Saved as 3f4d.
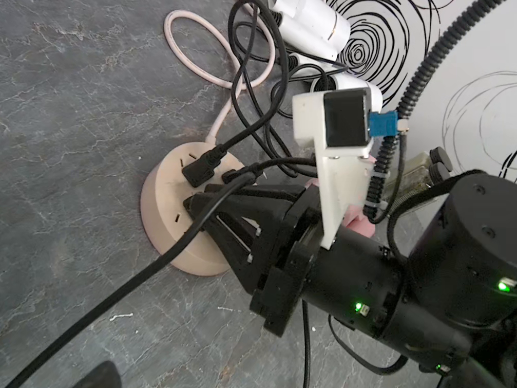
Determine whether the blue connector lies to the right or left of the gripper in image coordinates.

right

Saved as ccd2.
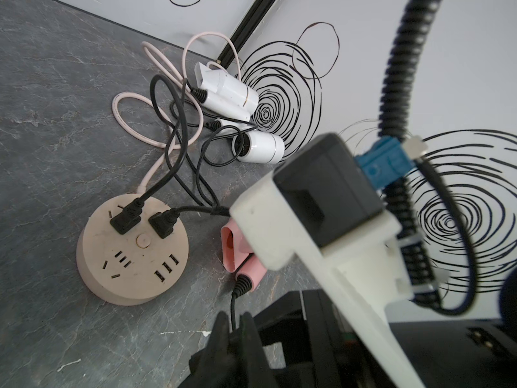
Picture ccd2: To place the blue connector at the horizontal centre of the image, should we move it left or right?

left

